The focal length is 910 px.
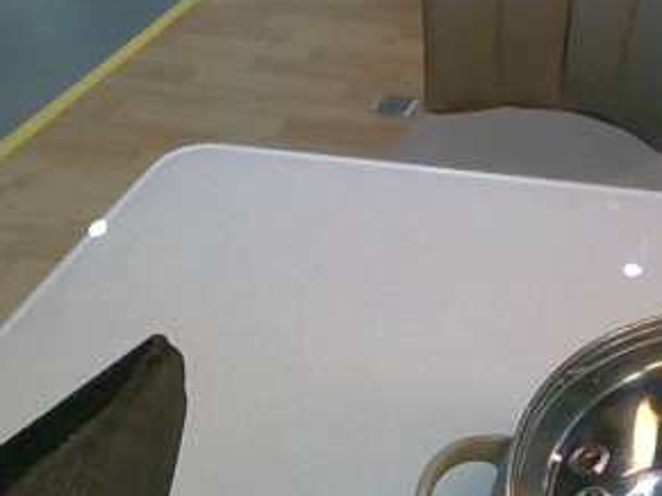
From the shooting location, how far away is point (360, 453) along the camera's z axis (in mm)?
557

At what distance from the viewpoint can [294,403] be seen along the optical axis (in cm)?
60.2

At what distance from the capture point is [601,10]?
1.369m

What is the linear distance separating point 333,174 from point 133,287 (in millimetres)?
216

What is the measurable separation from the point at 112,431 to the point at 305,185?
74.6 cm

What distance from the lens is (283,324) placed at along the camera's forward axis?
26.41 inches

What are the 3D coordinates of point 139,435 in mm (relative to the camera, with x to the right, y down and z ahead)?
(-18, 18, 93)

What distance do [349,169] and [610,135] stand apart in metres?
0.764

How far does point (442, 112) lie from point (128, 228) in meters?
0.887

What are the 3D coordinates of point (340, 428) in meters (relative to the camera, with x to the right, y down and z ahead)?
(0.007, 0.111, 0.577)

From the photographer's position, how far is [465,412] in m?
0.578

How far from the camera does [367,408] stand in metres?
0.591

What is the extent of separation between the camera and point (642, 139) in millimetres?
1432

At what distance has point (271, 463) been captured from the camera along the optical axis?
0.559 metres

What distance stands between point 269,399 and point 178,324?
11.1 cm

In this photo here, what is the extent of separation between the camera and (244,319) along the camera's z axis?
2.231ft

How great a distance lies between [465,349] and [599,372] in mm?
233

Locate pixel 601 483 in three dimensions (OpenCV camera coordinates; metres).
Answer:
(0.115, 0.101, 0.382)
